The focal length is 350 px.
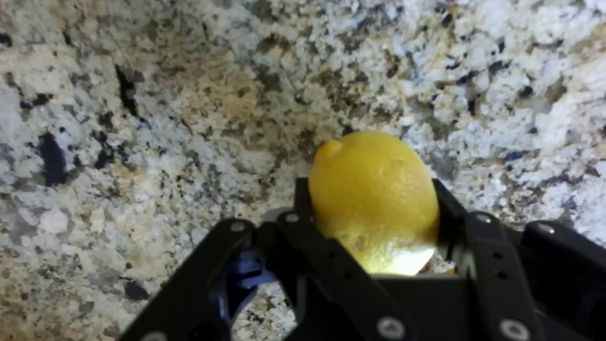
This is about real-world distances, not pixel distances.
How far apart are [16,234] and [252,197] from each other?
156mm

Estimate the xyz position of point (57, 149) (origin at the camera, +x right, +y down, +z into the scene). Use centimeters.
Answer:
(-14.4, -1.3, 20.2)

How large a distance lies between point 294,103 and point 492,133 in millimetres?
104

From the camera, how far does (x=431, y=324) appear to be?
8.1cm

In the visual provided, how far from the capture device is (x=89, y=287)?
0.229 metres

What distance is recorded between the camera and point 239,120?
0.188m

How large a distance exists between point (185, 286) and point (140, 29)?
14.6 cm

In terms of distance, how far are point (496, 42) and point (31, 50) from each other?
0.786 ft

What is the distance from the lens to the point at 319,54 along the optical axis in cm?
17.5

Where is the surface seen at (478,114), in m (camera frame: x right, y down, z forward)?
(0.088, -0.029, 0.177)

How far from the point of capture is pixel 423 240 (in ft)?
0.448

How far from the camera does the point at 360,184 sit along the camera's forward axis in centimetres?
13.4

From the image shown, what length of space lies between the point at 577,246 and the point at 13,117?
27.2 centimetres

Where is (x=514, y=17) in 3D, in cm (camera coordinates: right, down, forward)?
(9.8, -7.2, 16.3)

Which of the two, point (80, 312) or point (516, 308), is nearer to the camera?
point (516, 308)

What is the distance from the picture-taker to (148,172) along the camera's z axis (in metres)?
0.201

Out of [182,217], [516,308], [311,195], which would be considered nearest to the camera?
[516,308]

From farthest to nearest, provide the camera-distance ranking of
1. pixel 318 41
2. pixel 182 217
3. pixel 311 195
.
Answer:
pixel 182 217, pixel 318 41, pixel 311 195

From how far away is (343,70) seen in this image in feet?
0.579

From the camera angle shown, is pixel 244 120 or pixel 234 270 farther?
pixel 244 120

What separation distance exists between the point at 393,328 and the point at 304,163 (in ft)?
0.424

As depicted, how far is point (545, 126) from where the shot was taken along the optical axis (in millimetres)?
176

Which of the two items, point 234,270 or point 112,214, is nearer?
point 234,270
